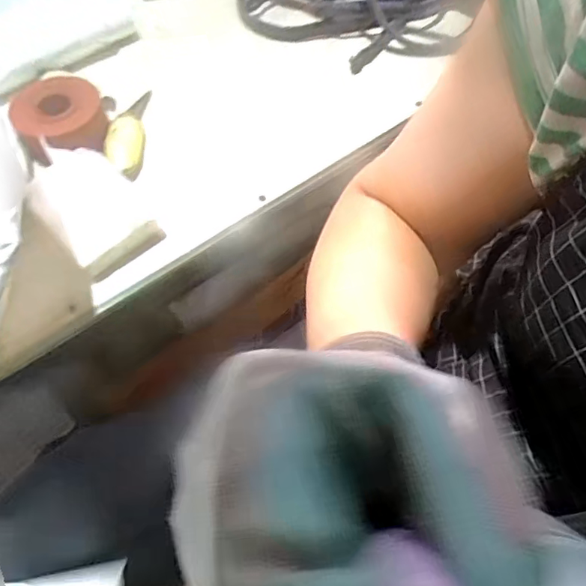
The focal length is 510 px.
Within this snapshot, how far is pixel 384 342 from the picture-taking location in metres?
0.209

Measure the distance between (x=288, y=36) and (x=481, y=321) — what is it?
50.9 cm

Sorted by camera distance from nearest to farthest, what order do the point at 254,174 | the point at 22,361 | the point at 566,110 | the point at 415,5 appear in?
1. the point at 566,110
2. the point at 22,361
3. the point at 415,5
4. the point at 254,174

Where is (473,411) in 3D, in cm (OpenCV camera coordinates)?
(4.5, 3.0, 12.7)

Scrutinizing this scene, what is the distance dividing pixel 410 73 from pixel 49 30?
668mm

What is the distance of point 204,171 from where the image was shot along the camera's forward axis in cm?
103.0

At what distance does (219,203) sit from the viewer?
1.127m

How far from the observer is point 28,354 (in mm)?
483

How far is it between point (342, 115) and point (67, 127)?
0.521m

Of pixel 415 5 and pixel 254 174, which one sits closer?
pixel 415 5

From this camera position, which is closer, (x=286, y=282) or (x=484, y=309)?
(x=484, y=309)

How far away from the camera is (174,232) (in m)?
1.147

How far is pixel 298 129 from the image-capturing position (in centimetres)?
100.9

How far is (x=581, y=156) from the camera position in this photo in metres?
0.216

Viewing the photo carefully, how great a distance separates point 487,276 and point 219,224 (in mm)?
871

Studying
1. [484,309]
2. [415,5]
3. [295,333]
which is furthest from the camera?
[295,333]

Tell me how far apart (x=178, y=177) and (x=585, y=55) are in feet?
2.942

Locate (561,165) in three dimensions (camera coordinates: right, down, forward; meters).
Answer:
(0.120, -0.057, 0.229)

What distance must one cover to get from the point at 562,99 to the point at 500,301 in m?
0.189

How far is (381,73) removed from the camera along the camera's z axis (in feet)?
2.608

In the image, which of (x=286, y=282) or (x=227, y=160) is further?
(x=227, y=160)

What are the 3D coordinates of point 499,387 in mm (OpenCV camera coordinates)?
(143, 66, 354)

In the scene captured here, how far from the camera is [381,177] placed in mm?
348
